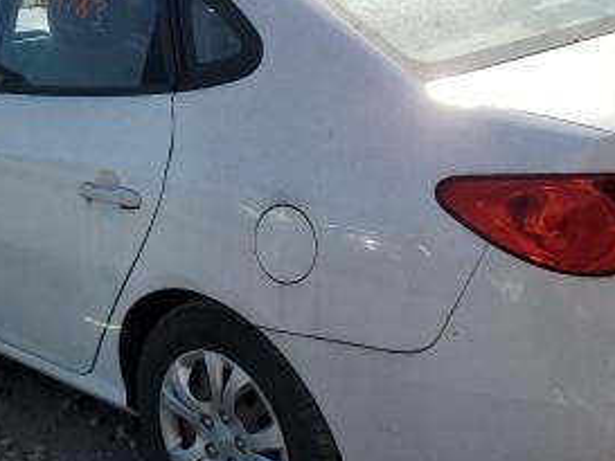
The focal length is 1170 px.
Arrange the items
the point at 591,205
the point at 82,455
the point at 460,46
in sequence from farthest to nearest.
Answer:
the point at 82,455, the point at 460,46, the point at 591,205

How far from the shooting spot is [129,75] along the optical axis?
295 cm

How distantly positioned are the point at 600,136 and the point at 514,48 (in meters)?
0.56

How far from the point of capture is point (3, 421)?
3.71m

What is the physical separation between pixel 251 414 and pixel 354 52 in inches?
35.1

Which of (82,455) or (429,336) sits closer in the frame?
(429,336)

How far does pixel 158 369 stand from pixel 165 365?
0.03 meters

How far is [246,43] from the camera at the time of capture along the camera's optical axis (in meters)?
2.70

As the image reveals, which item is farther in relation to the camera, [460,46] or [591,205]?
[460,46]

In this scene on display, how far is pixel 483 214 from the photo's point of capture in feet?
7.49

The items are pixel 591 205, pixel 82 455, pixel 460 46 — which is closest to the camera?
pixel 591 205

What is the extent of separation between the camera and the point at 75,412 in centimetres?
375

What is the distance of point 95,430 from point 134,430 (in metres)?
0.12

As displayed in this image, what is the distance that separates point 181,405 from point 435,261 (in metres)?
0.92

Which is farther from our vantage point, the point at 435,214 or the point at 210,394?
the point at 210,394

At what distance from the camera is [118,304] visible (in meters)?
2.96

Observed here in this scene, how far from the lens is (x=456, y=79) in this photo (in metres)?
2.53

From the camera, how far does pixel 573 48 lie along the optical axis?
2.80 meters

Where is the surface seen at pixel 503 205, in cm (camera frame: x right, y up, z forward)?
(38, 5, 227)

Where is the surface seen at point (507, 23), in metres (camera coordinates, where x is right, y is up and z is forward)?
(0.49, 0.51, 2.87)

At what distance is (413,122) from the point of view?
2.40 meters

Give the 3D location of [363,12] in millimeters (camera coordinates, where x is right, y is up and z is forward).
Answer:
(130, 505, 2689)

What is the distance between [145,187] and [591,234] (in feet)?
3.56
